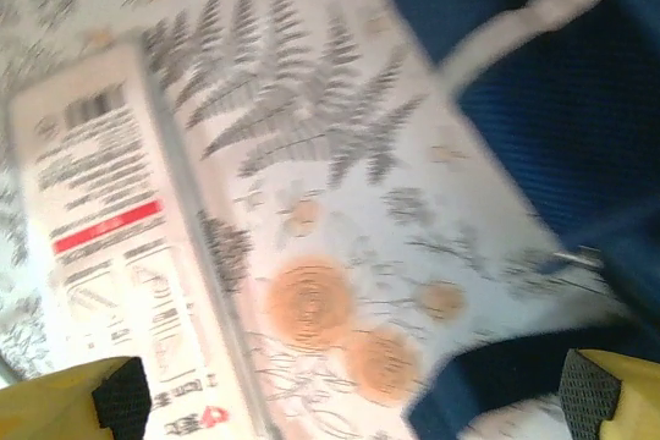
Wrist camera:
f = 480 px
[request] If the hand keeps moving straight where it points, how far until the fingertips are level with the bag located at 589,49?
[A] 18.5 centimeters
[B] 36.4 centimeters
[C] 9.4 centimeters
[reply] C
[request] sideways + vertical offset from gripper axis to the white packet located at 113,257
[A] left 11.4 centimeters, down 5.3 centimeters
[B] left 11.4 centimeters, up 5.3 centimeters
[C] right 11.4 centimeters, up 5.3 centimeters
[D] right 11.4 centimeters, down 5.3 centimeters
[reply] A
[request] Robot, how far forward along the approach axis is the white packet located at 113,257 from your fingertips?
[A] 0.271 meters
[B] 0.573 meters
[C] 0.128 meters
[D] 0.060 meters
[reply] C
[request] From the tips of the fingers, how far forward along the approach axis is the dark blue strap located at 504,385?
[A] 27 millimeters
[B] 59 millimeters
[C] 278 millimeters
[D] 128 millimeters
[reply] B
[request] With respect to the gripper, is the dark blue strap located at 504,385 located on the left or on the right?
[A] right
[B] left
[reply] A
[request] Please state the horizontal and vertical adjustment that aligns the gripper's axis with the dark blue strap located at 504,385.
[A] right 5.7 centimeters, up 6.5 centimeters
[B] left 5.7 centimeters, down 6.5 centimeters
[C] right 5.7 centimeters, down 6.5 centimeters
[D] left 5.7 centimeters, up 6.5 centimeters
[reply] C
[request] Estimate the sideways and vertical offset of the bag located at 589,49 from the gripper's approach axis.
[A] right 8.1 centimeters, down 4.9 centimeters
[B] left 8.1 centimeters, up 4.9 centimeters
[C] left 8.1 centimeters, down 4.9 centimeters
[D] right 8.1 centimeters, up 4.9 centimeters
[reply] D
